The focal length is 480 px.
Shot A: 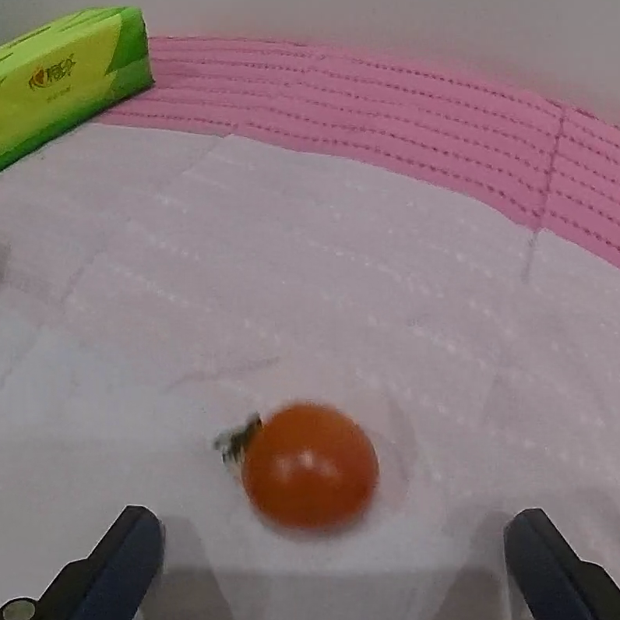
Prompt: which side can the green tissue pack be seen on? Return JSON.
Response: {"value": "left"}

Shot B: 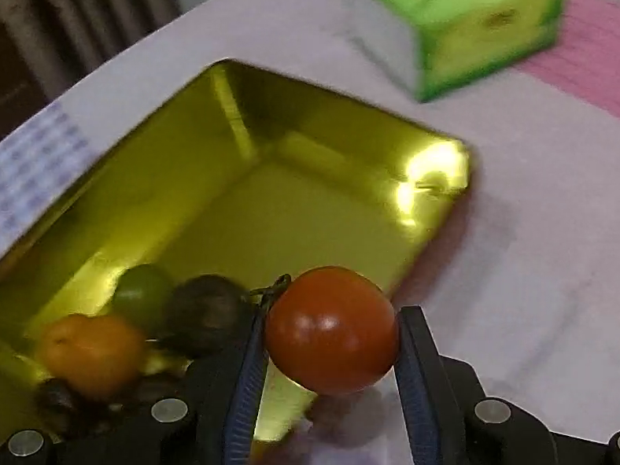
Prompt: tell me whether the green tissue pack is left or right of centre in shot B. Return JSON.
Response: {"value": "right"}

